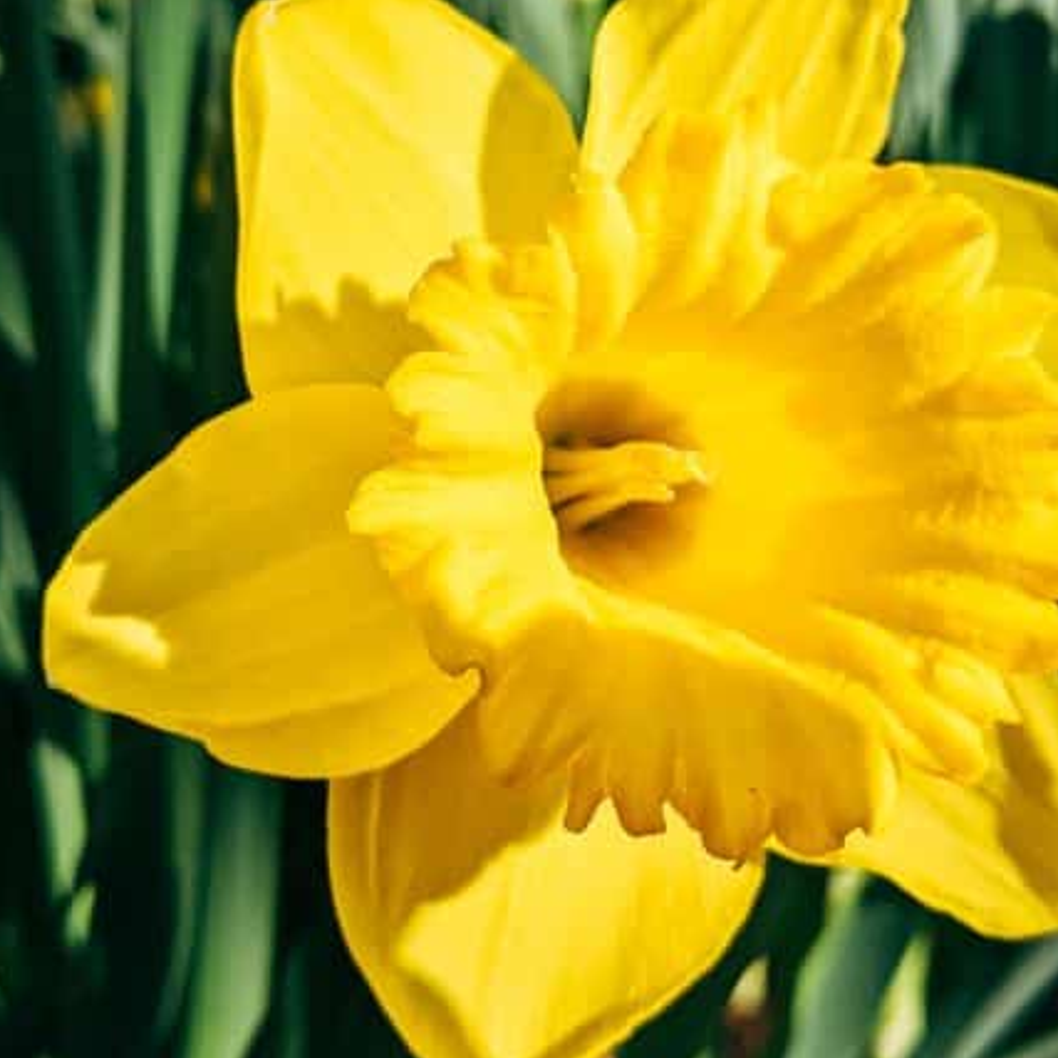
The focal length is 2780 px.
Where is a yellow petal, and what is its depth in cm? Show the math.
Position in the image: (519, 920)
Opposite edges: (333, 858), (707, 970)
Apparent span = sqrt((707 - 333)**2 + (970 - 858)**2) = 390 px
Actual span ~ 2.9 cm
Distance from the camera = focal length * actual span / apparent span = 2780 * 2.9 / 390 = 20.7 cm
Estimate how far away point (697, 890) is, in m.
0.208
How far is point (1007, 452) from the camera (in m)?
0.214
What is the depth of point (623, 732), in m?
0.195
